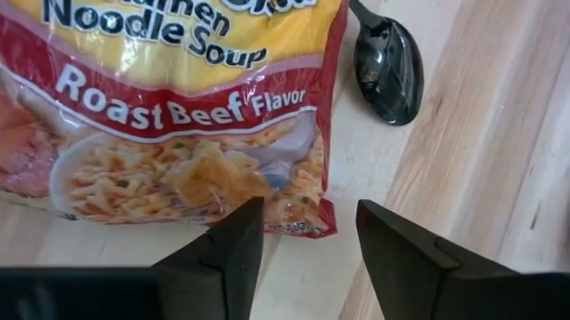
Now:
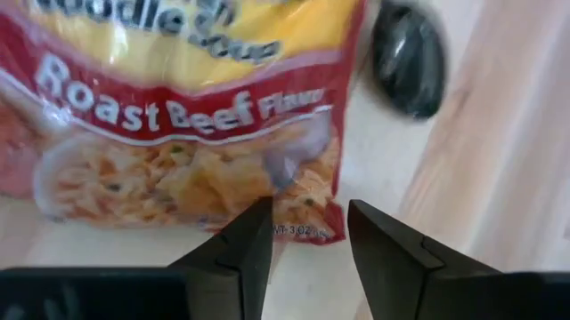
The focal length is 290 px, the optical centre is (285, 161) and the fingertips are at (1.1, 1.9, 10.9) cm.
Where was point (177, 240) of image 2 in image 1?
[176, 236]
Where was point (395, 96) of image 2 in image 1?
[376, 102]
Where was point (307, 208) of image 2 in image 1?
[303, 206]
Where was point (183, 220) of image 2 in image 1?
[185, 214]
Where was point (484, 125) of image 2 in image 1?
[457, 129]
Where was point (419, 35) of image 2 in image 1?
[398, 46]
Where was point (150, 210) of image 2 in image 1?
[155, 204]
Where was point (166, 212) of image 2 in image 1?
[170, 205]
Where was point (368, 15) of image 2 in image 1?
[350, 26]
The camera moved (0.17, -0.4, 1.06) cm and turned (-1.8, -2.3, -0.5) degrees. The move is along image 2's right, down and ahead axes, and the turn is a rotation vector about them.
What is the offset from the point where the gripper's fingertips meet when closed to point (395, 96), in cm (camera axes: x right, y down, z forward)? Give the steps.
In image 1: (376, 102)
Lens distortion: small
Without the rotation = (376, 102) rotated by (1.8, 2.3, 0.5) degrees = (390, 92)
Disparity in x = 390 - 395 = -5 px, too small to triangulate
Depth ~ 13.3 cm
Right of the camera = (x - centre x) * depth / focal length = (395 - 285) * 13.3 / 290 = 5.0 cm
Down from the camera = (y - centre y) * depth / focal length = (96 - 161) * 13.3 / 290 = -3.0 cm
Offset = (right, down, depth) - fingertips = (5.0, -3.0, 13.3) - (1.1, 1.9, 10.9) = (3.9, -4.9, 2.4) cm
Would the fingertips close on that exact spot? no
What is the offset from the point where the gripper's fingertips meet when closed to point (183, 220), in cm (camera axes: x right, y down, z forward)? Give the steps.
In image 1: (185, 214)
Lens distortion: small
Without the rotation = (185, 214) rotated by (1.8, 2.3, 0.5) degrees = (198, 203)
Disparity in y = 203 - 220 = -17 px
Pixels from centre = 203 - 161 = 42 px
Depth = (focal length * move down - pixels from centre * move ahead) / disparity = (290 * (-0.4) - 42 * 1.06) / (-17) = (-116 - 44.52) / (-17) = -160.52 / (-17) = 9.4 cm
Right of the camera = (x - centre x) * depth / focal length = (183 - 285) * 9.4 / 290 = -3.3 cm
Down from the camera = (y - centre y) * depth / focal length = (220 - 161) * 9.4 / 290 = 1.9 cm
Offset = (right, down, depth) - fingertips = (-3.3, 1.9, 9.4) - (1.1, 1.9, 10.9) = (-4.4, 0.0, -1.5) cm
Would the fingertips close on that exact spot? maybe
